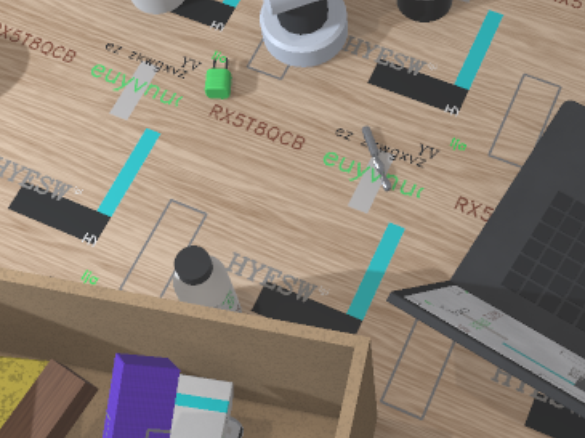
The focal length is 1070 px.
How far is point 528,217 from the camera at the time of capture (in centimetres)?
99.8

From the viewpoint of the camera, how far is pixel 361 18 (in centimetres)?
112.3

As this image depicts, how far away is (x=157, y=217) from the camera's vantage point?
104.8 cm

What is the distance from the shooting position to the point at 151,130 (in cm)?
108.9

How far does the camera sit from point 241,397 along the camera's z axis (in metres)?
0.955

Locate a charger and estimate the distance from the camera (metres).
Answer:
[218, 82], 1.078 metres

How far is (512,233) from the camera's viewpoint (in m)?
0.993

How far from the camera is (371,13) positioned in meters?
1.124

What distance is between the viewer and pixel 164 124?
1091 mm
